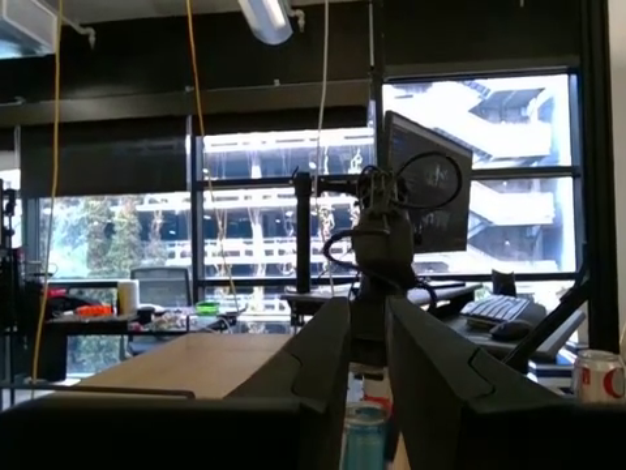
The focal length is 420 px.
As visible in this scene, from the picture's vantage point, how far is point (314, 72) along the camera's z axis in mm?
3315

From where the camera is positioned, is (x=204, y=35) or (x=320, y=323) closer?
(x=320, y=323)

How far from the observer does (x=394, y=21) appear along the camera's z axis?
3260 millimetres

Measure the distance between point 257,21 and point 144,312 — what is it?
6.900 ft

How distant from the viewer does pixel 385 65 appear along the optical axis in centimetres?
325.6

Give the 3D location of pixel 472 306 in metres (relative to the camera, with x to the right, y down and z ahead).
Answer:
(0.476, 0.212, 1.239)

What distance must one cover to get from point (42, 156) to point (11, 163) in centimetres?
27.0

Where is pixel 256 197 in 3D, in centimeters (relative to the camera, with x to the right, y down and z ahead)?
(-45.8, -30.0, 345.0)

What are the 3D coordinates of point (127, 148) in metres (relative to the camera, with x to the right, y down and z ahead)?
(-1.520, -0.709, 3.494)

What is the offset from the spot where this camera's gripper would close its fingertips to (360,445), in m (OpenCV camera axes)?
(0.029, 0.168, 0.264)

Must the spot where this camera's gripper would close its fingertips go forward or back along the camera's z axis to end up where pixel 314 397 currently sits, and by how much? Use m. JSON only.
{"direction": "back", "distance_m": 0.051}

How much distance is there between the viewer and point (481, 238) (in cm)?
337.0

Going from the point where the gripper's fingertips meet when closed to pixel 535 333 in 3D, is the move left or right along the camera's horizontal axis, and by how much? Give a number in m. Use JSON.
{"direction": "right", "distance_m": 0.360}

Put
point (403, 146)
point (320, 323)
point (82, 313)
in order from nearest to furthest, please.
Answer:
1. point (320, 323)
2. point (403, 146)
3. point (82, 313)

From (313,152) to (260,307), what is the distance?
4.319ft

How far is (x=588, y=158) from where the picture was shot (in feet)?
2.176

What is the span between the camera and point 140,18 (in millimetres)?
3423

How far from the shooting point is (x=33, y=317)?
2351 mm

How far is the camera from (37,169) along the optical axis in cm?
352.0

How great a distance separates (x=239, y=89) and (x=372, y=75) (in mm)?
1046

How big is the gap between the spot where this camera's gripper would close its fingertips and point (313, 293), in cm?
127.1

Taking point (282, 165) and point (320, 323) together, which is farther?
point (282, 165)

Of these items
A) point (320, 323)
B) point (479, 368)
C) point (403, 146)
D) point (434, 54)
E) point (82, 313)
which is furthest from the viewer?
point (434, 54)

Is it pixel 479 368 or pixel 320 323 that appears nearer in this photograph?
pixel 479 368

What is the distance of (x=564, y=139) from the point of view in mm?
3249

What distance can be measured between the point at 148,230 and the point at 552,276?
327.0cm

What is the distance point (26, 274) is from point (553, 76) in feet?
12.703
